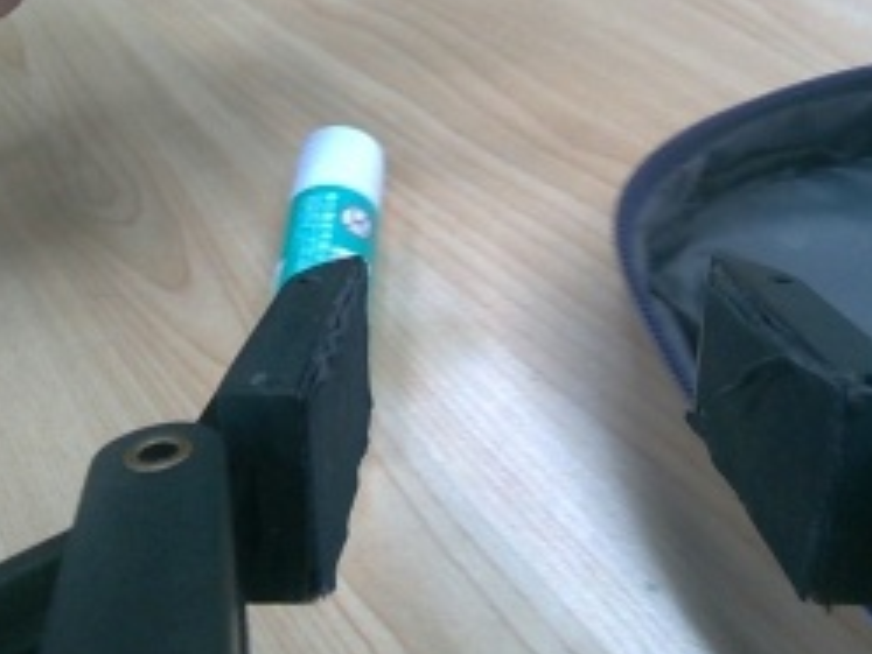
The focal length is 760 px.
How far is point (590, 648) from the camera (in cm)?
14.7
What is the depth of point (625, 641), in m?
0.148
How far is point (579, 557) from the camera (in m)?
0.159
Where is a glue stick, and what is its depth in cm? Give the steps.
Pixel: (341, 162)
Edges: (291, 202), (374, 214)
Size in pixels = √((374 - 291)² + (214 - 202)²) = 84 px
True size ≈ 2.2 cm
Distance = focal length × true size / size in pixels = 760 × 2.2 / 84 = 19.9 cm
